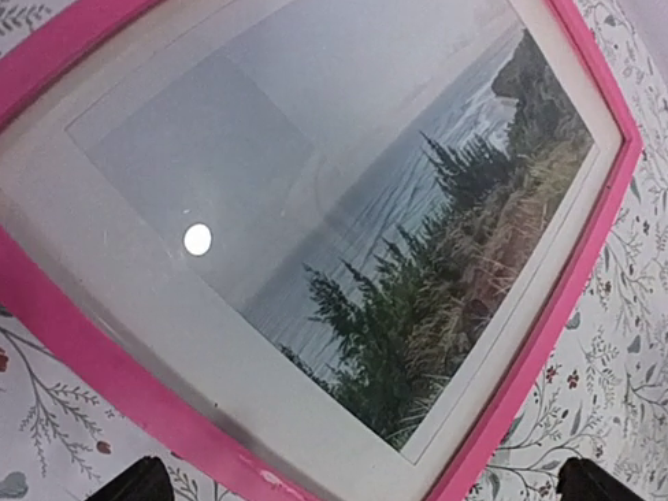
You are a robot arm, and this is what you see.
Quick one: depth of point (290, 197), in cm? About 22.6 cm.
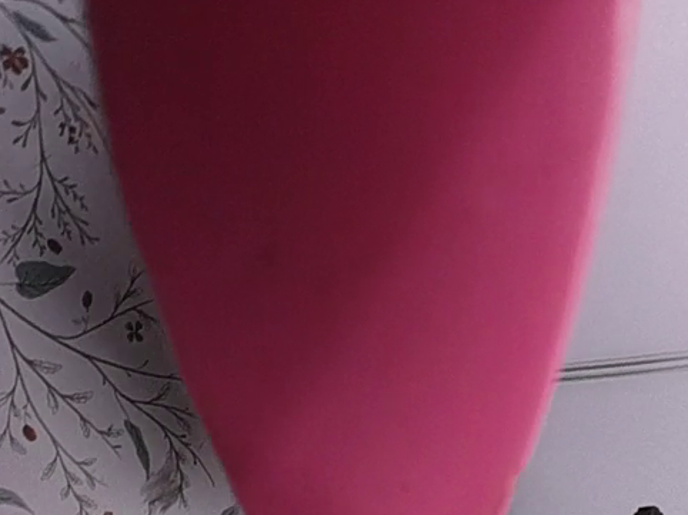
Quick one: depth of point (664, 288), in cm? About 71.5 cm.
